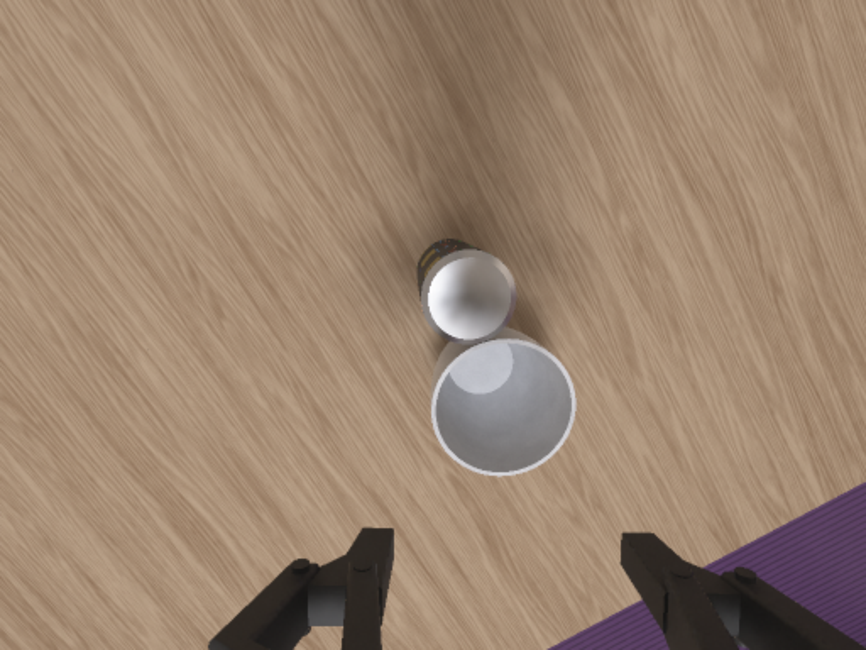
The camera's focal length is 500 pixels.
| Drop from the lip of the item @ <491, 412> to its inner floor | 102 mm |
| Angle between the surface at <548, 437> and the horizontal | 88° |
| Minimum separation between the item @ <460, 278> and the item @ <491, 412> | 7 mm |
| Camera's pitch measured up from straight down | 13° |
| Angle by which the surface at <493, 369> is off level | 0° |
